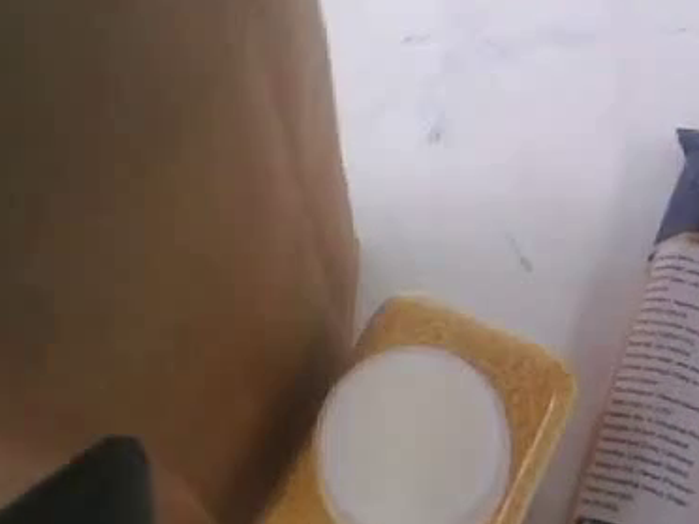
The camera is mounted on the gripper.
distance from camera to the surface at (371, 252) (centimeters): 38
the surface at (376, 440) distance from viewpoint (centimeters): 19
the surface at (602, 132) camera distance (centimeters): 39
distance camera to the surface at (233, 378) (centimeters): 21
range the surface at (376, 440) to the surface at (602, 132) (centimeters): 25
